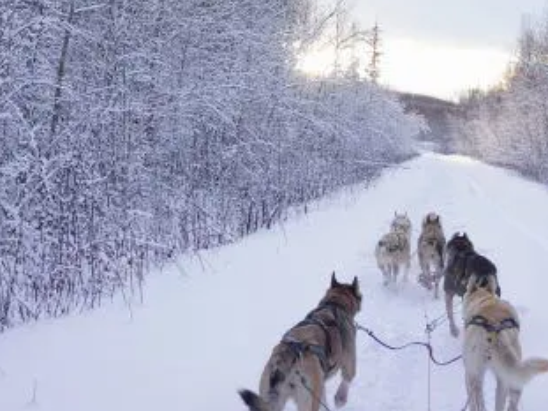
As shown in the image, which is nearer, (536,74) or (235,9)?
(235,9)

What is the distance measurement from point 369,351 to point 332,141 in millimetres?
16502

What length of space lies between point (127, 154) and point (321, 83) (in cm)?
1244

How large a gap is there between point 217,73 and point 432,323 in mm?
7880

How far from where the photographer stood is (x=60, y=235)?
6375 millimetres

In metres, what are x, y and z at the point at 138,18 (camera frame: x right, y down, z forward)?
(-2.19, -3.06, 9.70)

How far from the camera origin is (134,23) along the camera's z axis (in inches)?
378

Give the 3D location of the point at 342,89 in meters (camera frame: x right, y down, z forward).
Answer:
(2.78, -4.63, 23.30)

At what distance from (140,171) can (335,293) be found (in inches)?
213

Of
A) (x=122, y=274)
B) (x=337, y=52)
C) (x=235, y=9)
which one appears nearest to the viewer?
(x=122, y=274)

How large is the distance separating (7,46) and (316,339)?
3858 millimetres

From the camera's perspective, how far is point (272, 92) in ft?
45.5

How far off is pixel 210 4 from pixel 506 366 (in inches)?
427

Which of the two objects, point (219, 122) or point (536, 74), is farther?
point (536, 74)

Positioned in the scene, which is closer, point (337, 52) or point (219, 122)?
point (219, 122)

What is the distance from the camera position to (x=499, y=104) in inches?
1718

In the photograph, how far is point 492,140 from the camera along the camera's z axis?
4860 cm

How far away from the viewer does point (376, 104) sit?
34216mm

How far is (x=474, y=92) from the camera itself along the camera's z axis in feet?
246

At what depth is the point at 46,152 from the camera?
671 cm

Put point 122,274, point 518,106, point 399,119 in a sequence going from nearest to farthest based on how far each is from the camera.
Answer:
point 122,274 → point 518,106 → point 399,119

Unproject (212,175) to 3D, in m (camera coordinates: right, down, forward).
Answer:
(-1.24, -0.63, 12.26)

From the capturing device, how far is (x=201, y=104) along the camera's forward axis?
35.3ft
